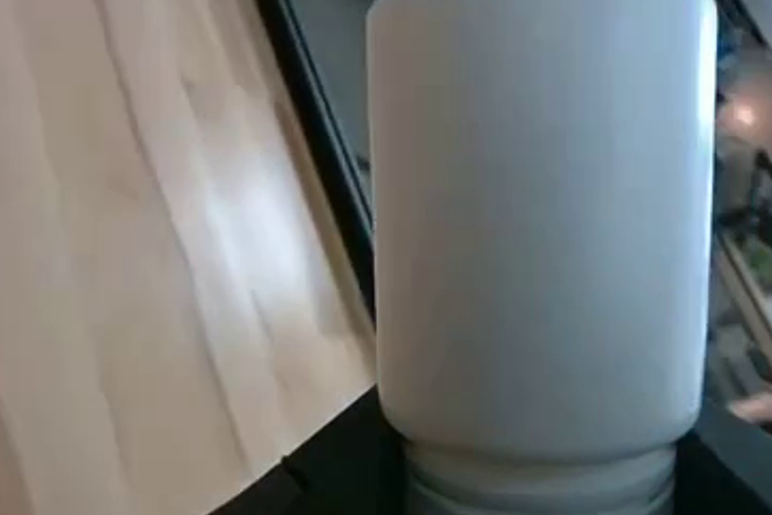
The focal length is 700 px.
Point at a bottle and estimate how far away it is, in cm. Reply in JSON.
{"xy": [543, 52], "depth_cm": 7.0}
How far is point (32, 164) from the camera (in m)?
0.283
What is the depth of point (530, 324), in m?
0.075
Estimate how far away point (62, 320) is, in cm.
26.0
